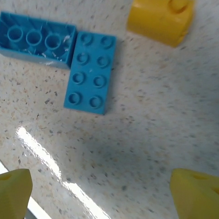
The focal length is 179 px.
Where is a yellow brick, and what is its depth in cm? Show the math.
Position in the image: (161, 18)
Endpoints: (126, 23), (190, 23)
Apparent size = 190 - 126 = 64 px
Real size ≈ 4.9 cm
Depth = focal length × real size / apparent size = 179 × 4.9 / 64 = 13.7 cm
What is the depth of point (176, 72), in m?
0.15
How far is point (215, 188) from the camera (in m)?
0.07
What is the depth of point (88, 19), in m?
0.16
